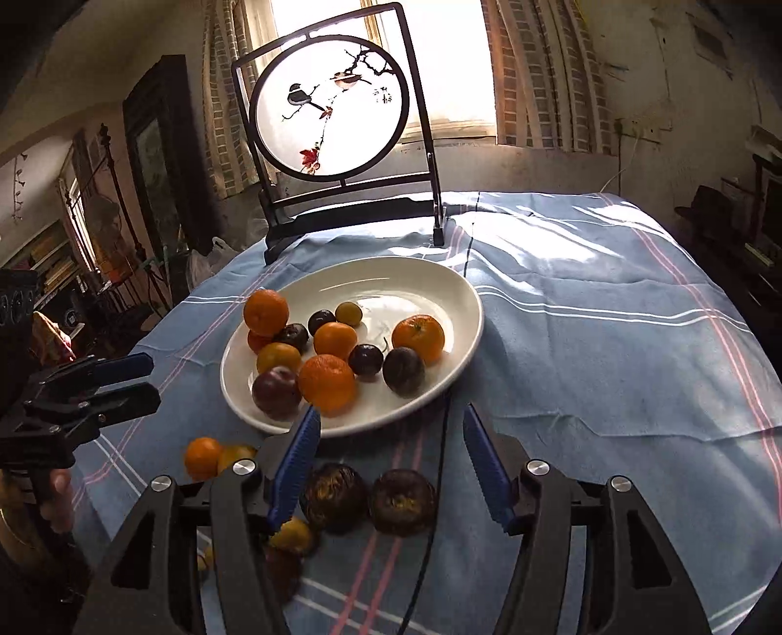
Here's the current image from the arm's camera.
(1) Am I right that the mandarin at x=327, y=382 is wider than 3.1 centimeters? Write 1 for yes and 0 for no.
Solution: 1
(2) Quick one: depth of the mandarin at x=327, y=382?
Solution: 21 centimeters from the camera.
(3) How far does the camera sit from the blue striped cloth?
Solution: Its depth is about 22 centimeters.
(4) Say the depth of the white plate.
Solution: Around 35 centimeters.
